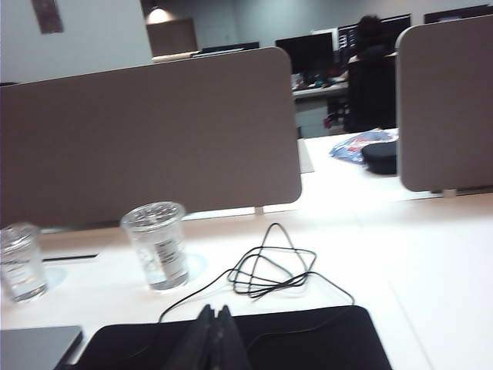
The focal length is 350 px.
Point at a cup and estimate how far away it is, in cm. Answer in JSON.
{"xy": [152, 225], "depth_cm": 50.5}
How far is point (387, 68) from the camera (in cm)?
292.9
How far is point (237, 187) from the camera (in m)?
0.754
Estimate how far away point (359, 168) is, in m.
1.000
